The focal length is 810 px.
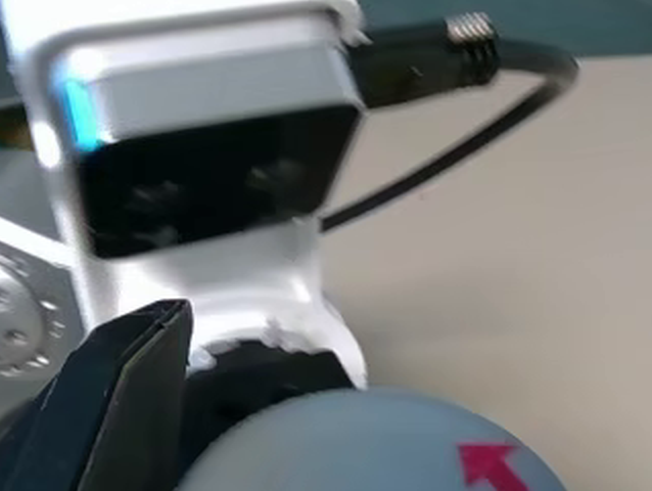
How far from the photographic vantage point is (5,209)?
0.230m

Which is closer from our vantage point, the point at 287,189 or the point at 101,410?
the point at 101,410

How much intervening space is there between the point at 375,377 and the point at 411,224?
0.138 meters

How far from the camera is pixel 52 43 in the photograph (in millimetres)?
129

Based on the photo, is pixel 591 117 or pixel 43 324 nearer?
pixel 43 324

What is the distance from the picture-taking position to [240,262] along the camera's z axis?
0.177 meters

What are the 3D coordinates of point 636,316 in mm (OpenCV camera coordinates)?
(156, 36, 397)

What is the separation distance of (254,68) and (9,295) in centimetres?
13.1

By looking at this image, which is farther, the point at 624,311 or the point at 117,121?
the point at 624,311

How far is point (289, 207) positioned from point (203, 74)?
0.123ft

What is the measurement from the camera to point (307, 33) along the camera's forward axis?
14.1 cm

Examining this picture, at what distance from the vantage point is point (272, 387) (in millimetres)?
168

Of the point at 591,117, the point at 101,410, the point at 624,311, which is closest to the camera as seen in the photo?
the point at 101,410

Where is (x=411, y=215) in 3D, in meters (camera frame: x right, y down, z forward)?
(0.052, -0.018, 0.489)

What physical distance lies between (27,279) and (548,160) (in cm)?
39.5

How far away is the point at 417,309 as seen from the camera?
1.347 feet

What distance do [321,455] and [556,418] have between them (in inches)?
9.95

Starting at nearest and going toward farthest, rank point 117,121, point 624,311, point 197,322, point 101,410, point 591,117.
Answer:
point 101,410
point 117,121
point 197,322
point 624,311
point 591,117

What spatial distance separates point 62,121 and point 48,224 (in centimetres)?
10.6

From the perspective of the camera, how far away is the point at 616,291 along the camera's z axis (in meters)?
0.415

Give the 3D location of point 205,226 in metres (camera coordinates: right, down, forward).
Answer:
(-0.023, -0.004, 0.156)

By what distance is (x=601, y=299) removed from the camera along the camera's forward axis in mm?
408

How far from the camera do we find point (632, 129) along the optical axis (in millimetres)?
575
